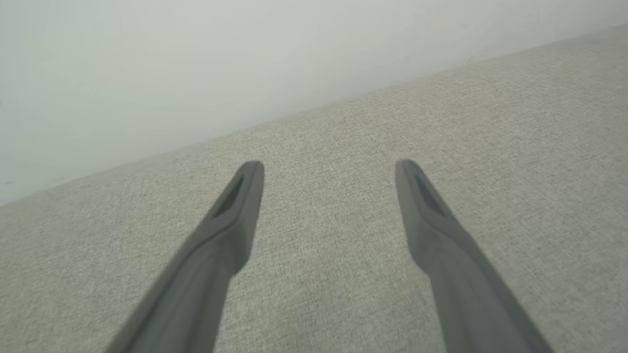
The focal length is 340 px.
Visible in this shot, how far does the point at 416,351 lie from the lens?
143 mm

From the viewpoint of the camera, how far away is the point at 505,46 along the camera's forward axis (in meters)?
0.581

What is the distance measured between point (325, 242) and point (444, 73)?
27.7 centimetres

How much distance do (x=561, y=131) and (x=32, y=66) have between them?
22.36 inches

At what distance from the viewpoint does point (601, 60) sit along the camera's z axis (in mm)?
305

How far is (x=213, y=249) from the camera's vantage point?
0.076 metres

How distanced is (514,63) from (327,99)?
0.280 meters

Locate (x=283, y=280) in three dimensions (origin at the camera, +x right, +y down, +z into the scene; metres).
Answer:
(-0.016, 0.055, 0.185)

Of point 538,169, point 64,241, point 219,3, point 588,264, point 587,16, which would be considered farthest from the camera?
point 587,16

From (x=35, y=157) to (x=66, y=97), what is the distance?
0.343 feet

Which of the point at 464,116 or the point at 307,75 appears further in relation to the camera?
the point at 307,75

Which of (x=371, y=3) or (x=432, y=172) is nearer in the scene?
(x=432, y=172)

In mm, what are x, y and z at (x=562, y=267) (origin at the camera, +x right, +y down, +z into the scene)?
(120, 45, 155)

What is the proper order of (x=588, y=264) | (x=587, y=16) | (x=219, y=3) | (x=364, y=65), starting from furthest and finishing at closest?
(x=587, y=16) → (x=364, y=65) → (x=219, y=3) → (x=588, y=264)

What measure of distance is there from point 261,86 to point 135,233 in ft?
1.033

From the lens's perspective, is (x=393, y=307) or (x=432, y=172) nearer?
(x=393, y=307)

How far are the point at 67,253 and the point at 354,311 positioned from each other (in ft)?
0.669

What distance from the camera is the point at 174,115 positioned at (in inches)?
19.38

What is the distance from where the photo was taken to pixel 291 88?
517 mm

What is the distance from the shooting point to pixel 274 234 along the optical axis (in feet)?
0.696

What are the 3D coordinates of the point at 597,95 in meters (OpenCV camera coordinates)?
(0.242, -0.069, 0.257)

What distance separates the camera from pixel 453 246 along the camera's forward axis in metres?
0.070

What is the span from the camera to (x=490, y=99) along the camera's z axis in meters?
0.287
